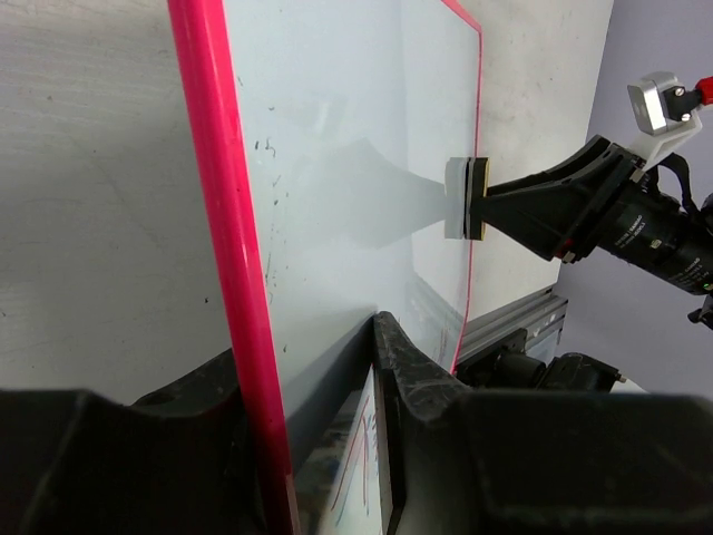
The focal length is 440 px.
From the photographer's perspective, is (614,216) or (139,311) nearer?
(139,311)

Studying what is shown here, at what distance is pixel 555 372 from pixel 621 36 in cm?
55.1

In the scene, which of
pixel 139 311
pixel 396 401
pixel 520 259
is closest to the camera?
pixel 396 401

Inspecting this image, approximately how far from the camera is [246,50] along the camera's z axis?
73 millimetres

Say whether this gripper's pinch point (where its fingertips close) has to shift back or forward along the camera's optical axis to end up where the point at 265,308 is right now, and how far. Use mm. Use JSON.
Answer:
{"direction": "back", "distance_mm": 66}

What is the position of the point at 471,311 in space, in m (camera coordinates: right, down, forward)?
(0.151, 0.048, 0.532)

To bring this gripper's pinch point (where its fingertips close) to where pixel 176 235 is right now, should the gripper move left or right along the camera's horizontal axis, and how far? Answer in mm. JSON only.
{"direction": "left", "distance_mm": 87}

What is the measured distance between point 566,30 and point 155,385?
60.9cm

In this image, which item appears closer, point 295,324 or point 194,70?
point 194,70

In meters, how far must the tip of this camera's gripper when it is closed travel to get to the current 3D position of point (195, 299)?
0.13

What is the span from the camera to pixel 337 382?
4.76 inches

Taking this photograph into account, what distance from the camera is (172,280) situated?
239 mm

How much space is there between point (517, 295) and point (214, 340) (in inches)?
19.29

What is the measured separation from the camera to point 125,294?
0.730 ft

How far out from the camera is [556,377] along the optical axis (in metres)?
0.53

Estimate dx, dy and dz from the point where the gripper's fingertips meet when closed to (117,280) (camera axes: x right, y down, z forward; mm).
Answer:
(-110, -12, 69)

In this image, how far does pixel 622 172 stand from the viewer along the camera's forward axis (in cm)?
32.9

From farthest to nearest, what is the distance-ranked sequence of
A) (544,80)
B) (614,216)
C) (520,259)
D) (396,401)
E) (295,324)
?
(520,259)
(544,80)
(614,216)
(295,324)
(396,401)

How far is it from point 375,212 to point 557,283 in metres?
0.78

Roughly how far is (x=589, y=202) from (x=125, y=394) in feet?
1.15

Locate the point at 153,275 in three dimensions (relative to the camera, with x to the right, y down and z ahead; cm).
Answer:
(-10.4, 0.2, 23.1)

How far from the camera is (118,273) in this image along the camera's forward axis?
21.8cm

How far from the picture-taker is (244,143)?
7.4 centimetres

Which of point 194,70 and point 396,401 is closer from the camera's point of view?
point 396,401

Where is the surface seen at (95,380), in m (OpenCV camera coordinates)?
(-0.129, 0.056, 0.222)

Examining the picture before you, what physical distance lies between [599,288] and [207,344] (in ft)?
2.44

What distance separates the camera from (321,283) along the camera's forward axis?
4.42 inches
